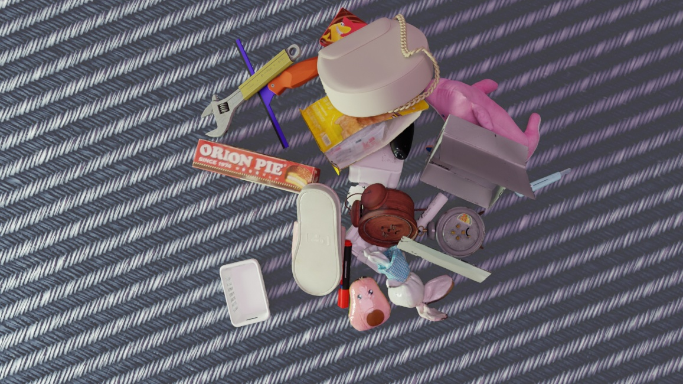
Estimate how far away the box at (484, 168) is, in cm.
96.4
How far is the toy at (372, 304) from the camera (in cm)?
112.4
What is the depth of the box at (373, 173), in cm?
112.2
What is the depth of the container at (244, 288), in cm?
112.7
